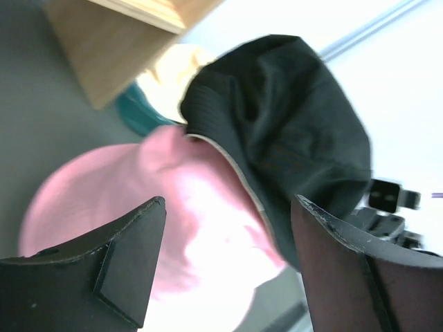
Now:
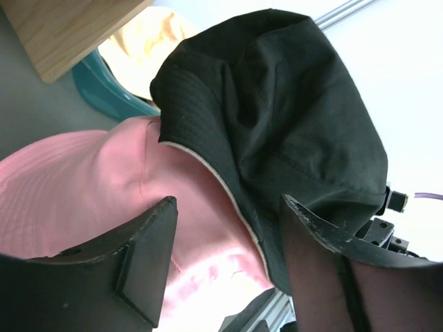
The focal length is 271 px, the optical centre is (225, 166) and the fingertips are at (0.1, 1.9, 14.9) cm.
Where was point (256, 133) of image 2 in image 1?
[258, 125]
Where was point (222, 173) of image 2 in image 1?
[232, 157]
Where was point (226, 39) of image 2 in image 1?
[234, 60]
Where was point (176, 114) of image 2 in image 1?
[196, 115]
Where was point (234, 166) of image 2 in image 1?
[242, 151]
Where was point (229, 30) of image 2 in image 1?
[239, 54]
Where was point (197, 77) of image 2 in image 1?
[212, 89]
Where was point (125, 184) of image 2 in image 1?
[158, 170]
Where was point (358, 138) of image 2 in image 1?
[342, 124]
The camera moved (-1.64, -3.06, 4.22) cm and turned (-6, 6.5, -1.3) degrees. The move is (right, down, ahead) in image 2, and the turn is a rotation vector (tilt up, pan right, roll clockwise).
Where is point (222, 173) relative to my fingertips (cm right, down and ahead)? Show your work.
Same point in image 1: (232, 157)
Lens distortion: small
Without the rotation = (232, 157) rotated by (6, -6.5, 1.3) degrees = (202, 128)
Shift in y = 128 - 173 = -45 px
Pixels from centre = 128 - 166 = -38 px
Depth = (focal length · move down - pixels from centre · move ahead) / shift = (271 · (-3.06) - (-38) · 4.22) / (-45) = (-829.26 - (-160.36)) / (-45) = -668.9 / (-45) = 14.9 cm
Right of the camera = (x - centre x) · depth / focal length = (222 - 225) · 14.9 / 271 = -0.2 cm
Down from the camera = (y - centre y) · depth / focal length = (173 - 166) · 14.9 / 271 = 0.4 cm
From the fingertips = (right, down, depth) - fingertips = (-0.2, 0.4, 14.9) - (0.1, 1.9, 14.9) = (-0.3, -1.5, 0.0) cm
If I closed now, would that point be between the fingertips? maybe
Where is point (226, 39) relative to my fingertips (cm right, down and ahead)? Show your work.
Same point in image 1: (234, 60)
Lens distortion: small
Without the rotation = (234, 60) rotated by (6, -6.5, 1.3) degrees = (206, 25)
Shift in x = 206 - 226 = -20 px
Pixels from centre = 206 - 225 = -19 px
Depth = (focal length · move right - pixels from centre · move ahead) / shift = (271 · (-1.64) - (-19) · 4.22) / (-20) = (-444.44 - (-80.18)) / (-20) = -364.26 / (-20) = 18.2 cm
Right of the camera = (x - centre x) · depth / focal length = (226 - 225) · 18.2 / 271 = 0.1 cm
Down from the camera = (y - centre y) · depth / focal length = (39 - 166) · 18.2 / 271 = -8.5 cm
From the fingertips = (right, down, depth) - fingertips = (0.1, -8.5, 18.2) - (0.1, 1.9, 14.9) = (0.0, -10.4, 3.3) cm
If I closed now, would that point be between the fingertips? no
